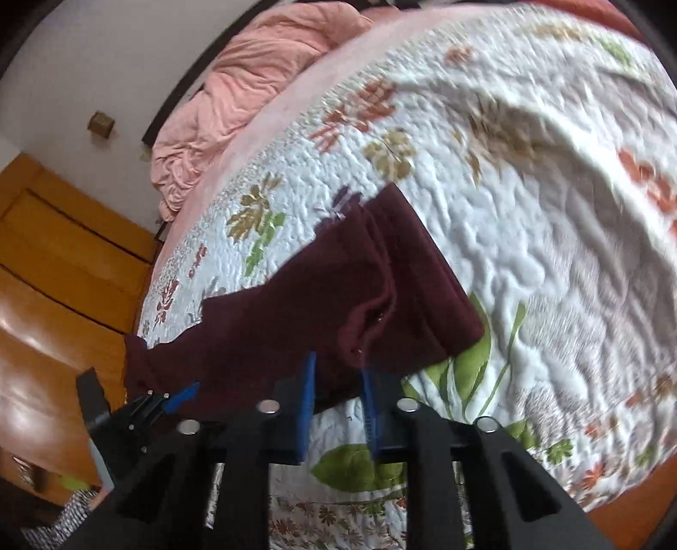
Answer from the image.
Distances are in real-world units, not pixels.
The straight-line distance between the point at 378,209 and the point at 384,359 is 10.0 centimetres.
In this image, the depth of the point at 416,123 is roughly 21.6 centimetres.
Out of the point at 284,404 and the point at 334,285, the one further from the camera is the point at 334,285.
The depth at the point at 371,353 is 13.8 centimetres.
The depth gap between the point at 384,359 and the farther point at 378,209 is 4.3 centimetres.
